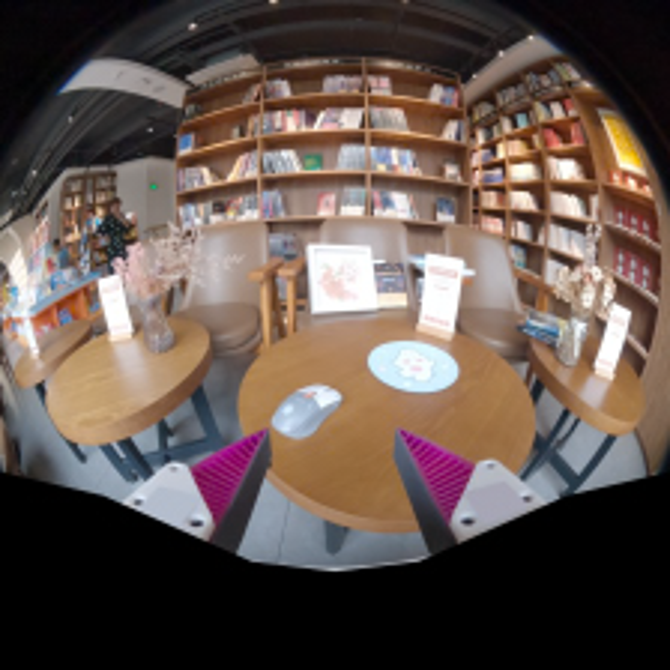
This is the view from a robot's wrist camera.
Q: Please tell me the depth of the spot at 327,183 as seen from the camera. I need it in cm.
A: about 203.4 cm
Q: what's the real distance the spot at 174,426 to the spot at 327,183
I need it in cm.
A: about 214.1 cm
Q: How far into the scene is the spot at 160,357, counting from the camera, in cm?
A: about 55.1 cm
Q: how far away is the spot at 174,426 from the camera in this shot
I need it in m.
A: about 0.991 m
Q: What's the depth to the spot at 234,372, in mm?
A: about 1467 mm
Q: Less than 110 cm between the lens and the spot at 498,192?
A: no
